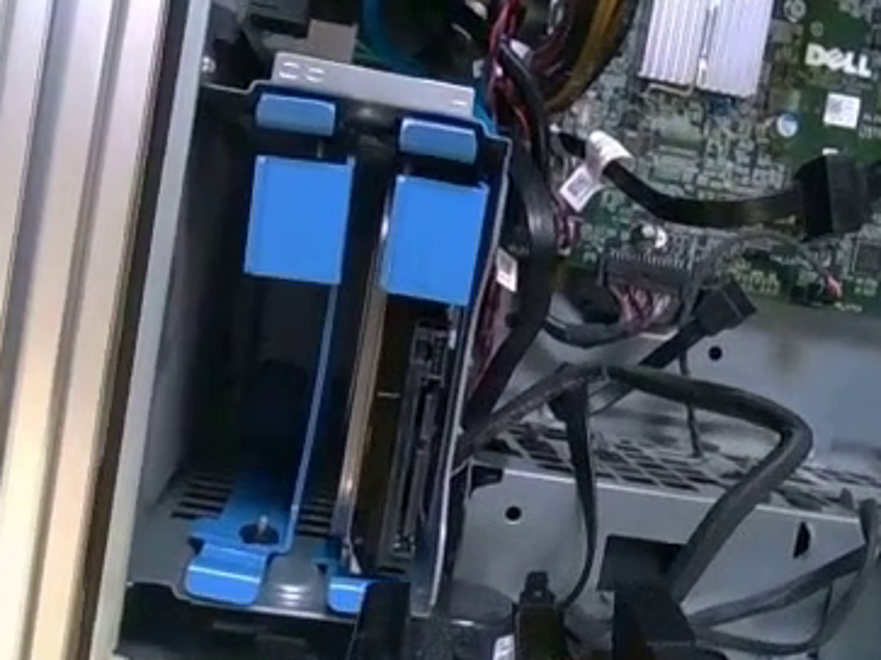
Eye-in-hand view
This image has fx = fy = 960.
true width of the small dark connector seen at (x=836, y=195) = 0.025 m
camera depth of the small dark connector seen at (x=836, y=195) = 0.351 m
